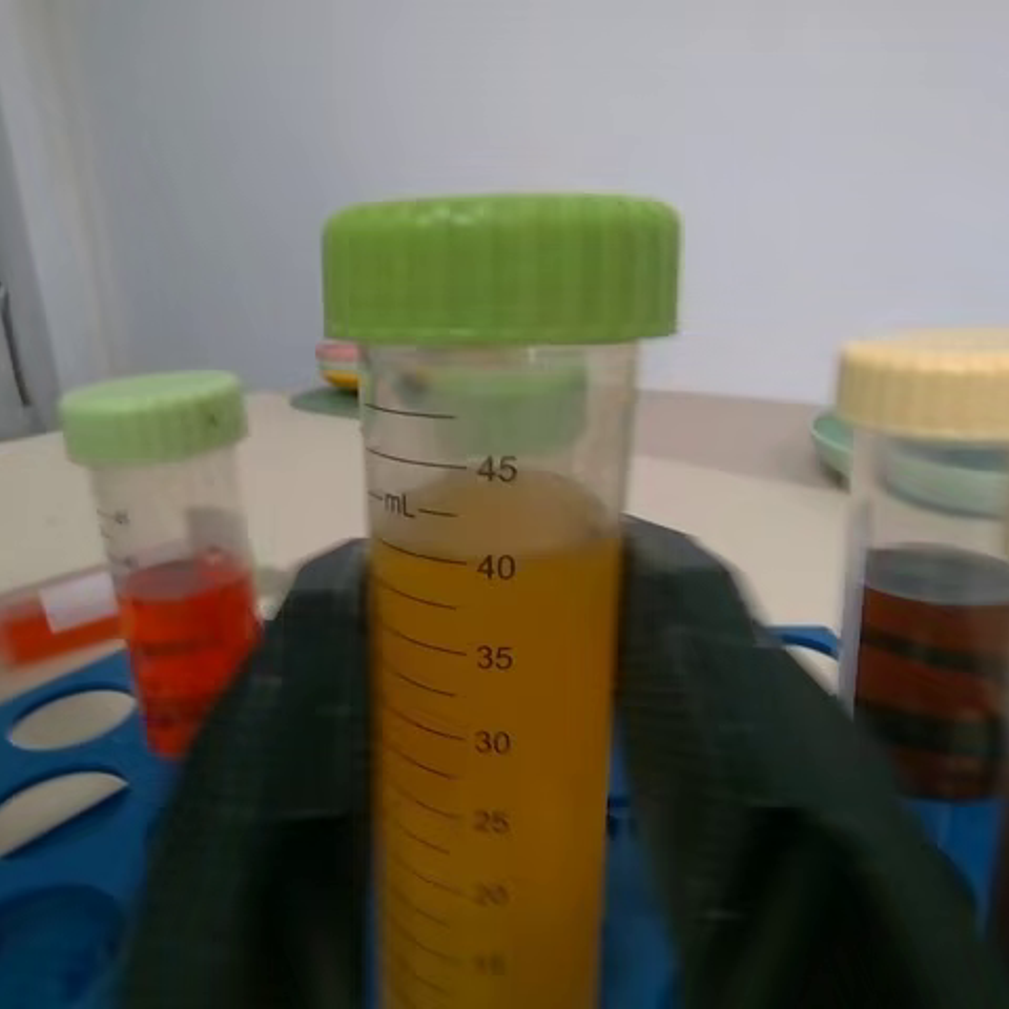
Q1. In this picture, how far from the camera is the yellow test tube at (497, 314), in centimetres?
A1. 7.0 centimetres.

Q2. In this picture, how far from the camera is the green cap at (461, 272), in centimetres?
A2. 6.9 centimetres.

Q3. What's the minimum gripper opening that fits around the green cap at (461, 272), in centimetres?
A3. 1.2 centimetres.

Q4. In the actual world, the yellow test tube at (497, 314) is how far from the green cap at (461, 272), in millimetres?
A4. 5 millimetres.

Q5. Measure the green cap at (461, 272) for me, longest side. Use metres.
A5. 0.033 metres.

